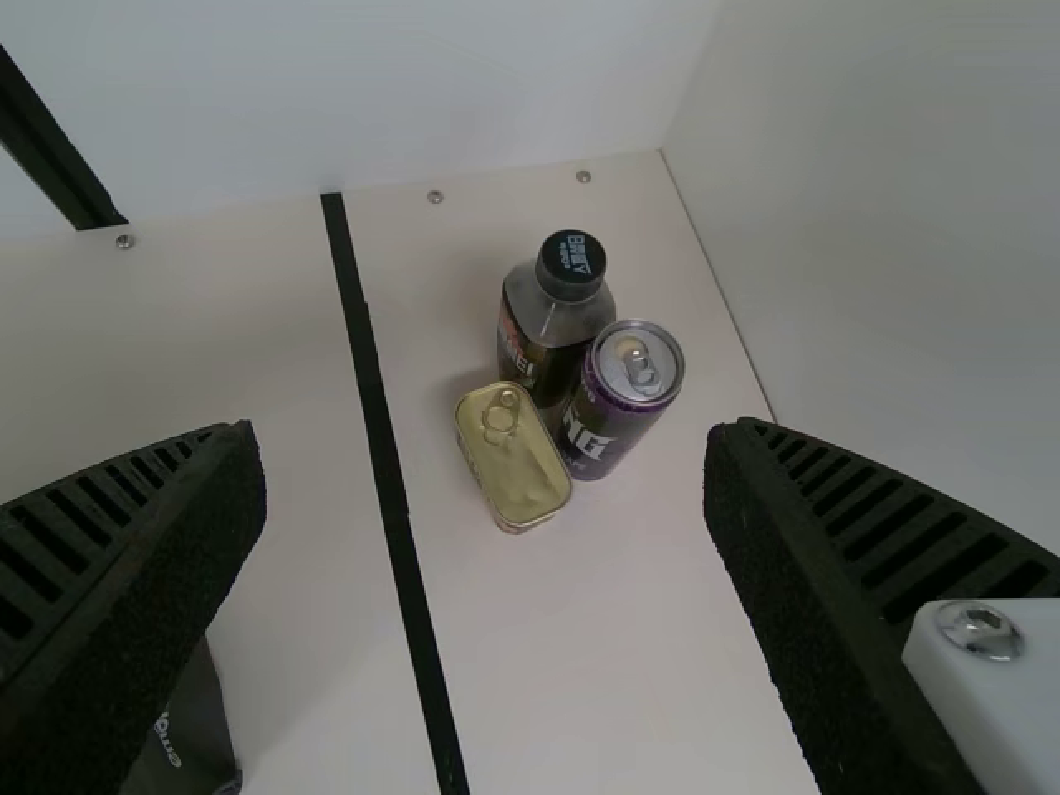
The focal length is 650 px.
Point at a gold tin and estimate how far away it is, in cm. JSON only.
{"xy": [515, 459], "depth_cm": 44.7}
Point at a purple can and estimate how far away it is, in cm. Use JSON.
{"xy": [616, 406], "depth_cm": 36.7}
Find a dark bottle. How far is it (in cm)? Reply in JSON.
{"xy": [544, 340], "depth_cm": 40.5}
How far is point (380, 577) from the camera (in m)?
0.449
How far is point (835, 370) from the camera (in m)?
0.461
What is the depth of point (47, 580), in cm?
6.9
